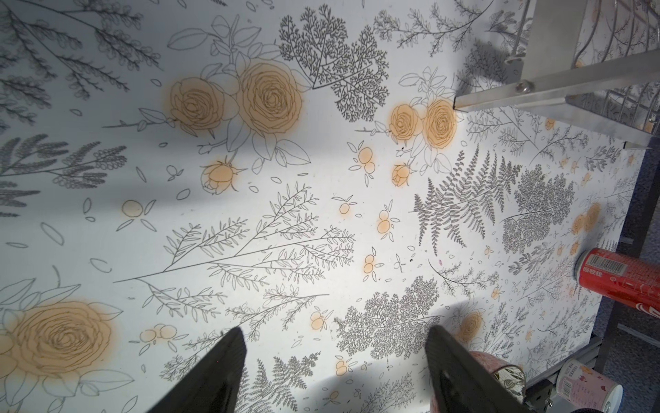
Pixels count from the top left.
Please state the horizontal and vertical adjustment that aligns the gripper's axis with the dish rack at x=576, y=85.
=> right 0.141 m, then up 0.086 m
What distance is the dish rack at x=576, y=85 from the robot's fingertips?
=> ~0.187 m
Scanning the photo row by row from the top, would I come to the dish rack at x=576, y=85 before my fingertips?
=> yes
